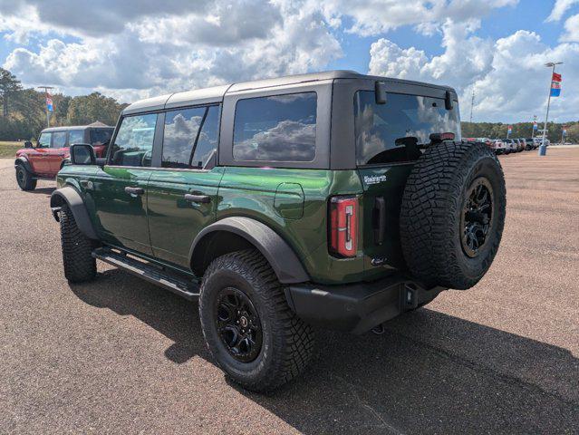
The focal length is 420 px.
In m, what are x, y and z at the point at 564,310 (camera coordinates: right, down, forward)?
(2.56, 0.87, 3.94)

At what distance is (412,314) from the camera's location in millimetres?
3914

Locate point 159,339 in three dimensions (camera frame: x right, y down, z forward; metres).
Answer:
(-1.06, 1.00, 3.46)

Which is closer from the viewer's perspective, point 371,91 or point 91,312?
point 371,91

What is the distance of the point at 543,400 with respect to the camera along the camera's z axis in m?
2.62

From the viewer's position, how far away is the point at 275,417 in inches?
98.7

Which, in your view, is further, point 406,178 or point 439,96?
point 439,96

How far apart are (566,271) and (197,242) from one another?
178 inches

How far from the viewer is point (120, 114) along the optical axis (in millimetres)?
4207

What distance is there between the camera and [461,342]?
11.0ft

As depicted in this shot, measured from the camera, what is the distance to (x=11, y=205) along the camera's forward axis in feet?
33.8

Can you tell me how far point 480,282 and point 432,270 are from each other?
2608 millimetres

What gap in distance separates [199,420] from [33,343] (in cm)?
179

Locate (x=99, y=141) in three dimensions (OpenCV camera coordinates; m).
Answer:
(-5.11, -2.03, 11.33)

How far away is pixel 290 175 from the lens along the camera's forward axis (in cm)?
254

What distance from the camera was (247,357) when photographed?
9.05ft

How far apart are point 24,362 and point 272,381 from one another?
1.90m

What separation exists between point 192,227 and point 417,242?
1613 mm

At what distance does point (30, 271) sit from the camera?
5.18m

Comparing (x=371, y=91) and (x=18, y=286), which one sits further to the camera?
(x=18, y=286)

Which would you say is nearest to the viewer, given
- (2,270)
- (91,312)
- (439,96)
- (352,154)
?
(352,154)

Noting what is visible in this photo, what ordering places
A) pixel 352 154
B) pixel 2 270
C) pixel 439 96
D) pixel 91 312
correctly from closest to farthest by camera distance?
pixel 352 154
pixel 439 96
pixel 91 312
pixel 2 270

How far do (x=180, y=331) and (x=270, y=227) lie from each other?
1.59 m
